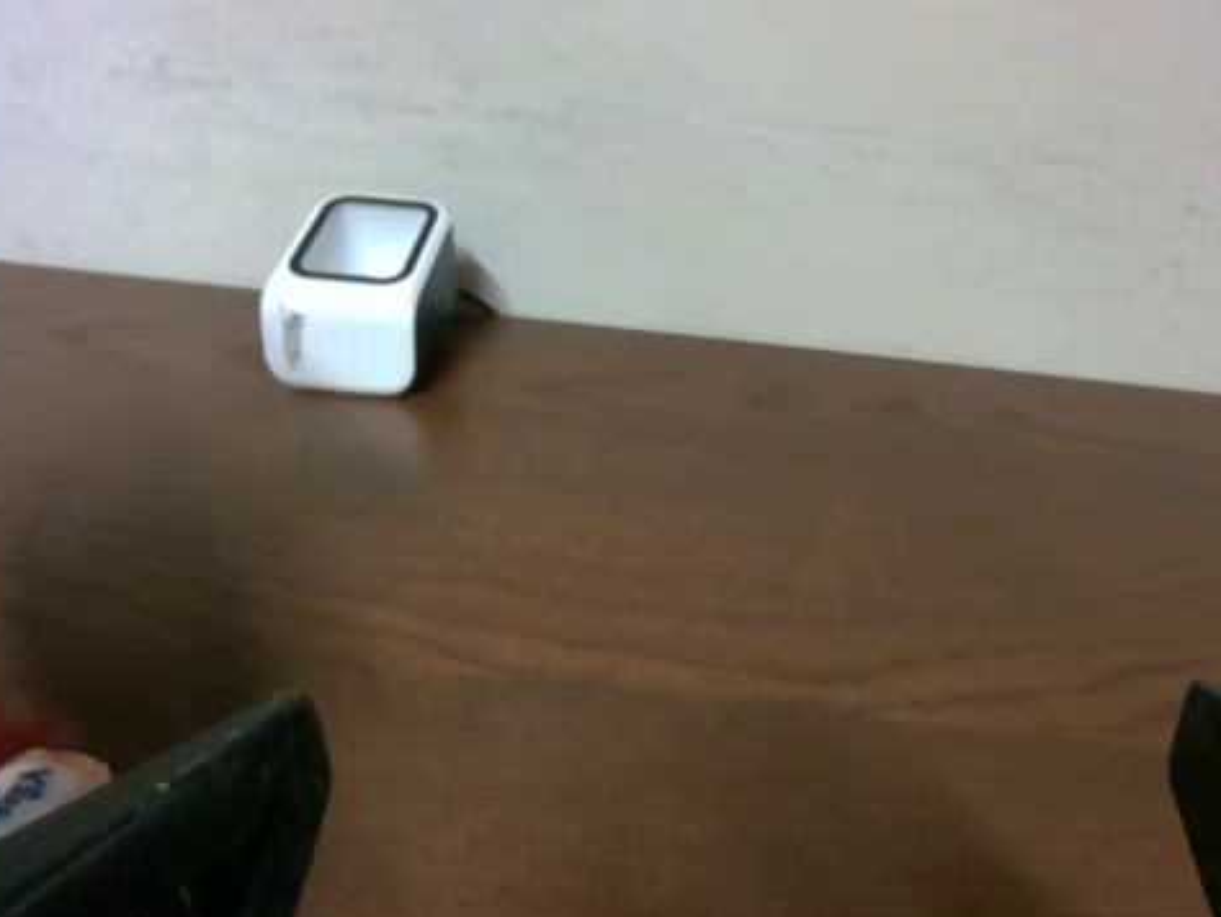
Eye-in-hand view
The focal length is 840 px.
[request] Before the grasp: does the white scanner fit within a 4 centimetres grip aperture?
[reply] No.
